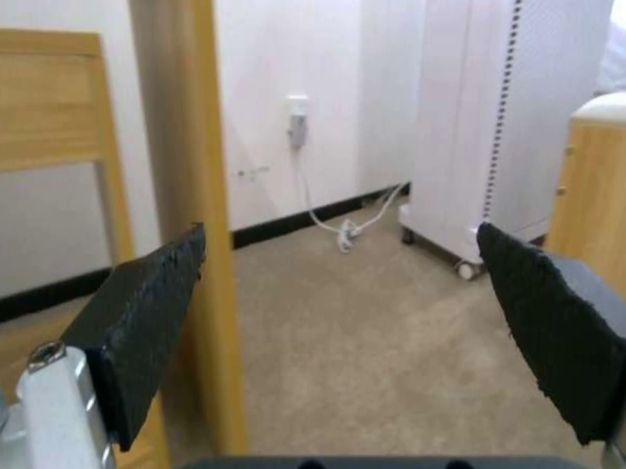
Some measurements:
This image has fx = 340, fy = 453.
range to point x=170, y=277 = 3.8 in
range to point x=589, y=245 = 25.4 in
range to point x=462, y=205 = 38.8 in
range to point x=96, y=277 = 37.5 in
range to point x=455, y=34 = 36.4 in
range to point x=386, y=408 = 25.0 in
